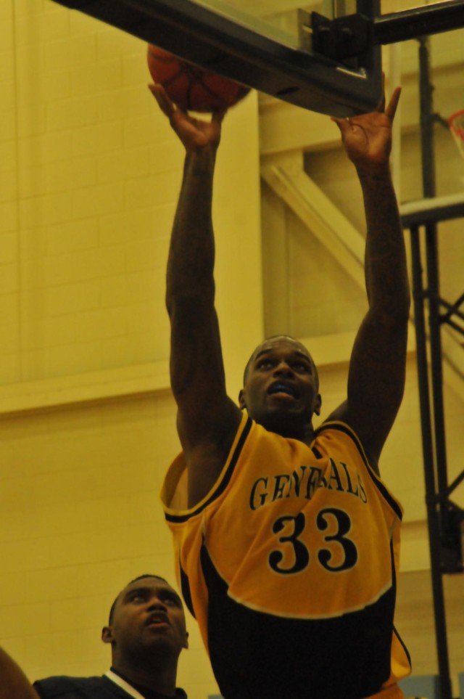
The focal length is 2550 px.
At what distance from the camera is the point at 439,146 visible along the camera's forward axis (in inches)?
597

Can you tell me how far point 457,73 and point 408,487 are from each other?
102 inches

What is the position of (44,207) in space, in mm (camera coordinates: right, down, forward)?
(-1296, -983, 17656)

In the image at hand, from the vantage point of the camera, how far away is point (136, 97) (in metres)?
17.5

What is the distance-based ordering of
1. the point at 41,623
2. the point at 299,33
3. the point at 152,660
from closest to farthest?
the point at 299,33, the point at 152,660, the point at 41,623

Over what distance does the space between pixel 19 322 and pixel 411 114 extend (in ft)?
10.8

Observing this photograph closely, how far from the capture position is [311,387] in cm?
714

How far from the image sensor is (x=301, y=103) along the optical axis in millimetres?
6309

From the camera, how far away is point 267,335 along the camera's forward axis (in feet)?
53.8

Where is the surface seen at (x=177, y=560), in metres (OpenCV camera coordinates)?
(-0.14, 0.55, 6.71)

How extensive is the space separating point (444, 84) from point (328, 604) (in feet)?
27.4

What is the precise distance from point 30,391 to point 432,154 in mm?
4298

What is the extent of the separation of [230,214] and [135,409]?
4.67 feet

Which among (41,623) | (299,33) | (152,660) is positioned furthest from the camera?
(41,623)

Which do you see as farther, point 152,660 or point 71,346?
point 71,346

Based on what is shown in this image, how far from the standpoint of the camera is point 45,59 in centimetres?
1798

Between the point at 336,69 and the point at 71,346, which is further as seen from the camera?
the point at 71,346

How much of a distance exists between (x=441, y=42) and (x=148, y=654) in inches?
217

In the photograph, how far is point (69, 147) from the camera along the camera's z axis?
1769 centimetres

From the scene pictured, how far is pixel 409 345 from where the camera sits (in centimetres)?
1579

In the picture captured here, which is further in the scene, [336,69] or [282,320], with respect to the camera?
[282,320]

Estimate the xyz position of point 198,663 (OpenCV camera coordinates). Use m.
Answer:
(-0.21, 1.91, 15.55)

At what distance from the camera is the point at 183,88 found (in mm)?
7105
